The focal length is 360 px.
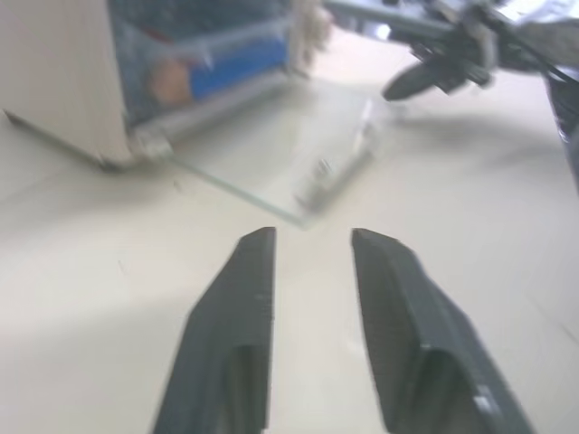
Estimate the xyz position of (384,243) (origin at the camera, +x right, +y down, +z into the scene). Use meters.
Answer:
(0.021, 0.006, 0.079)

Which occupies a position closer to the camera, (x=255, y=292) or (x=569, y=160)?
(x=255, y=292)

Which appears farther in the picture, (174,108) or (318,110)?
(318,110)

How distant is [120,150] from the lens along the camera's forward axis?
0.246 meters

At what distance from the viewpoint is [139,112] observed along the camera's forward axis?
0.254 m

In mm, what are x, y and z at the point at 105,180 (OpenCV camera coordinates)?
(-134, -28, 257)

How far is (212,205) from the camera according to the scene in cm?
25.2

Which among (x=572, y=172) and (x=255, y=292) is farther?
(x=572, y=172)

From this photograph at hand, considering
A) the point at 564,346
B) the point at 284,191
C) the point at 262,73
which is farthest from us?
the point at 262,73

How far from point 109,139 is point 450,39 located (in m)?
0.323

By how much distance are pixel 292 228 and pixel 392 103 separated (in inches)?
9.80

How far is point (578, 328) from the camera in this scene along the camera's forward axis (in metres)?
0.197

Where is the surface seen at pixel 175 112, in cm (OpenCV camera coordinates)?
(-9.0, -8.4, 28.0)

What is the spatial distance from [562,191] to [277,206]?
0.254 metres

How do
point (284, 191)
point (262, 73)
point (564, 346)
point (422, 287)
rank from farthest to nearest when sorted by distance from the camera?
point (262, 73), point (284, 191), point (564, 346), point (422, 287)

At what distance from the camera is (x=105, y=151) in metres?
0.249

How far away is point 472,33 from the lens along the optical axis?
0.335m

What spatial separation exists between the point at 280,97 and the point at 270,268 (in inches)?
13.90

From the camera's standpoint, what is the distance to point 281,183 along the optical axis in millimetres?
276

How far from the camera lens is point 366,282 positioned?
0.084 meters

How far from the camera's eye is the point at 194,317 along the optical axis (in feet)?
0.211

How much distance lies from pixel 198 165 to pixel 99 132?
0.074 meters

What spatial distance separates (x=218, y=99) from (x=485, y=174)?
0.247 metres
